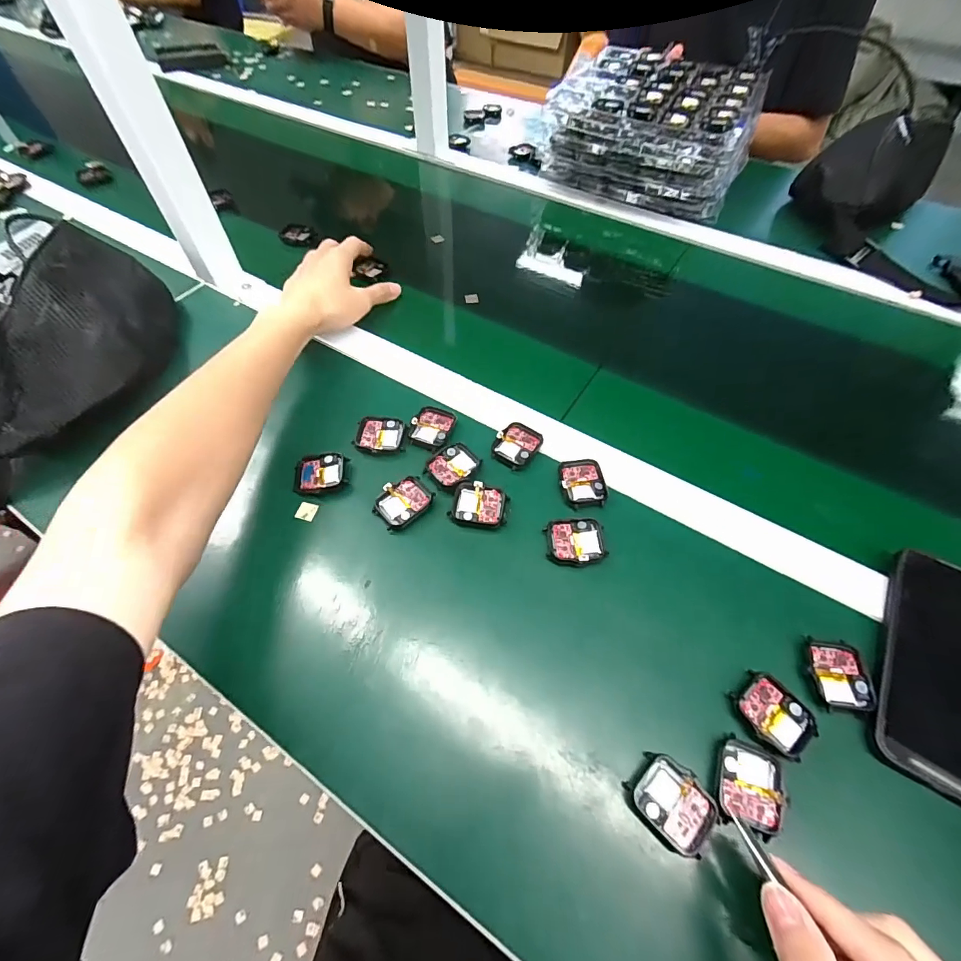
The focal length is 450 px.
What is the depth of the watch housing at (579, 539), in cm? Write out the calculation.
Opposite edges: (546, 542), (604, 542)
True size: about 4.6 cm
Apparent size = 604 - 546 = 58 px
Distance from the camera = focal length * true size / apparent size = 450 * 4.6 / 58 = 35.7 cm
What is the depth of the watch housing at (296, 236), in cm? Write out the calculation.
Opposite edges: (278, 233), (318, 239)
True size: about 5.4 cm
Apparent size = sqrt((318 - 278)^2 + (239 - 233)^2) = 40 px
Distance from the camera = focal length * true size / apparent size = 450 * 5.4 / 40 = 60.8 cm
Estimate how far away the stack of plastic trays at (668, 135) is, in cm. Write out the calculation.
Opposite edges: (545, 102), (749, 153)
True size: about 32.7 cm
Apparent size = sqrt((749 - 545)^2 + (153 - 102)^2) = 210 px
Distance from the camera = focal length * true size / apparent size = 450 * 32.7 / 210 = 70.1 cm
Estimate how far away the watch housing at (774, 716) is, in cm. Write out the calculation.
Opposite edges: (740, 687), (807, 745)
True size: about 5.8 cm
Apparent size = sqrt((807 - 740)^2 + (745 - 687)^2) = 89 px
Distance from the camera = focal length * true size / apparent size = 450 * 5.8 / 89 = 29.3 cm
